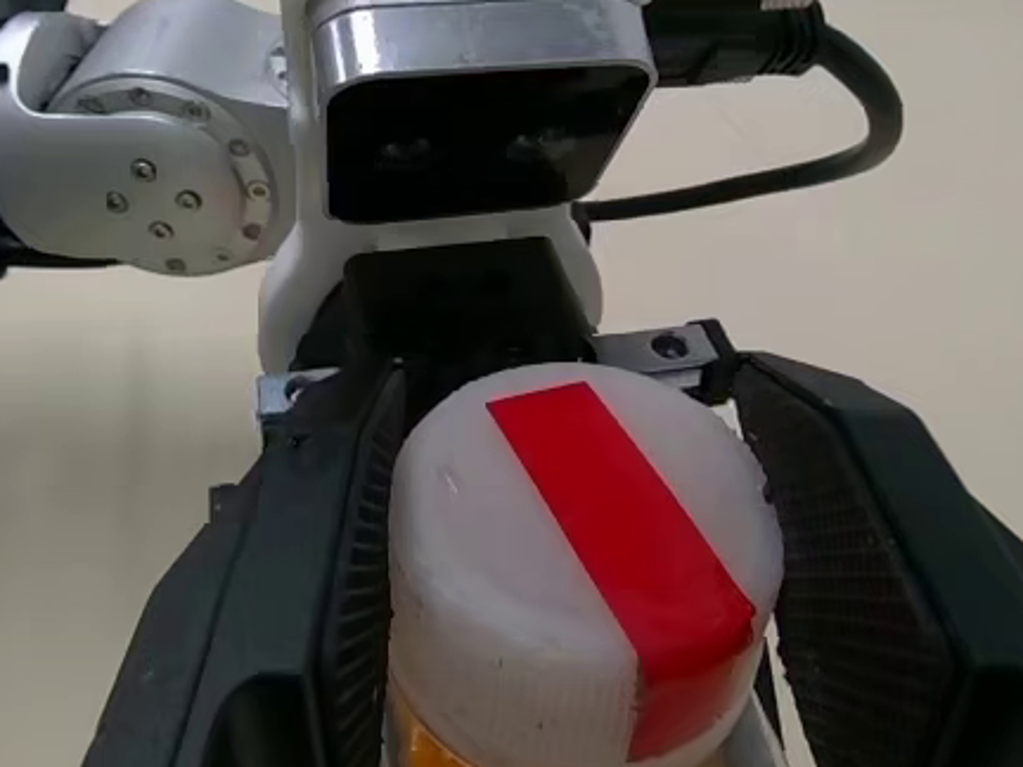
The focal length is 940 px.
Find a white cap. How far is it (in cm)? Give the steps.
Pixel: (588, 533)
Edge pixels: (391, 579), (780, 579)
Apparent size = 780 - 391 = 389 px
Real size ≈ 3.4 cm
Depth = focal length * real size / apparent size = 940 * 3.4 / 389 = 8.2 cm
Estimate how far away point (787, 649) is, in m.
0.09
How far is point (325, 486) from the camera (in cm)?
7.4
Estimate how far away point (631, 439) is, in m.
0.09
